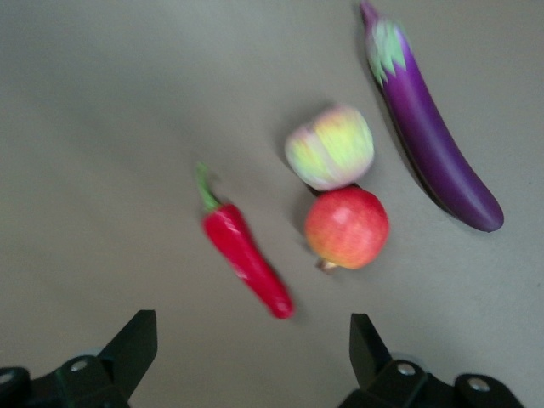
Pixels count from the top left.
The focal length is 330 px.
Determine the physical width of the yellow-green fruit.
Answer:
7.4 centimetres.
Find the distance between the yellow-green fruit and the camera.
Answer:
27.7 centimetres.
